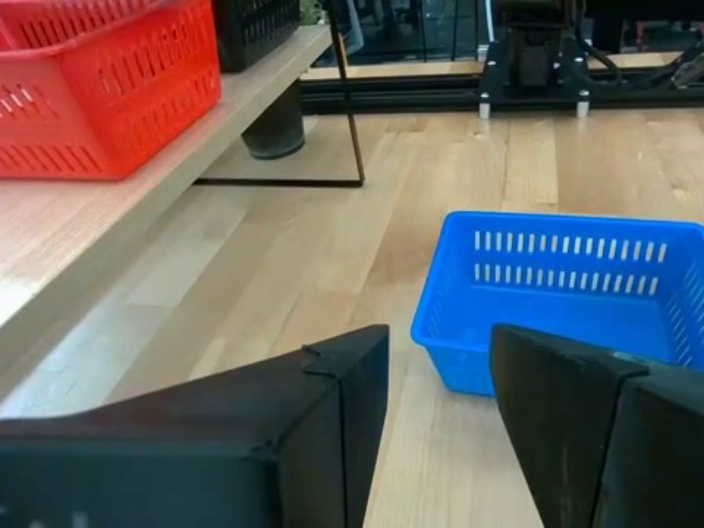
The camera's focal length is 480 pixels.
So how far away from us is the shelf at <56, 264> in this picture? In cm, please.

approximately 18 centimeters

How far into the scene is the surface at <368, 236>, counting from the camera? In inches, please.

approximately 16 inches

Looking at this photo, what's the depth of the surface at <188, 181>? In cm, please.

approximately 23 centimeters

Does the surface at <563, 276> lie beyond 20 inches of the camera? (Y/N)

N

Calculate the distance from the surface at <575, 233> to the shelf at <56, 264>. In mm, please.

approximately 271 millimeters

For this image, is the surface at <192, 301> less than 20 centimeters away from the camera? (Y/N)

N

